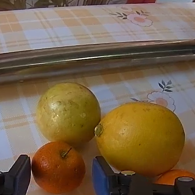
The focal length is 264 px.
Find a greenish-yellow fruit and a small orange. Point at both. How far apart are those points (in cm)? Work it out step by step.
Greenish-yellow fruit: pixel (68, 113), depth ≈ 17.8 cm
Small orange: pixel (58, 167), depth ≈ 14.4 cm
Gap across the image ≈ 3.0 cm
Depth gap = 17.8 - 14.4 = 3.4 cm
Straight-line distance = √(gap across the image² + depth gap²) = √(3.0² + 3.4²) = 4.5 cm
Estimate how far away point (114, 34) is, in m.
0.321
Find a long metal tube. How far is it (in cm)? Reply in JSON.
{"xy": [29, 67], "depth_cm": 22.6}
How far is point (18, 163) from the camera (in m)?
0.130
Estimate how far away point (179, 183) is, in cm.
9.0
